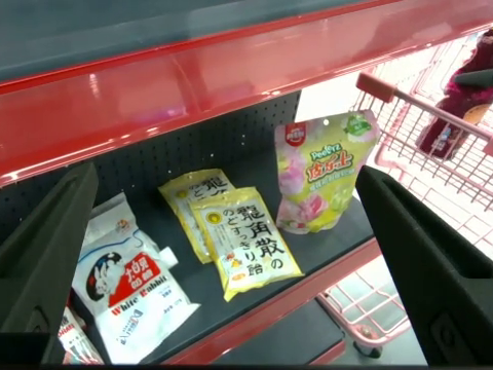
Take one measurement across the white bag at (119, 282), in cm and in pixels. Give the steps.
Real size ≈ 12.2 cm
Endpoints: (86, 305), (160, 255)
Size in the image = sqrt((160 - 86)^2 + (305 - 255)^2) = 89 px
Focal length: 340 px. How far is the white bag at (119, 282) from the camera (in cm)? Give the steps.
Depth = focal length * real size / size in the image = 340 * 12.2 / 89 = 46.6 cm
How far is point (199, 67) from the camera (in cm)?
16.7
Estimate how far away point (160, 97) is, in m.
0.163
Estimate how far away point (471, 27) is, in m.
0.250
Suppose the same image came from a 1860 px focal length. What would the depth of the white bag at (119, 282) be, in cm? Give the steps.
Depth = focal length * real size / size in the image = 1860 * 12.2 / 89 = 255.0 cm
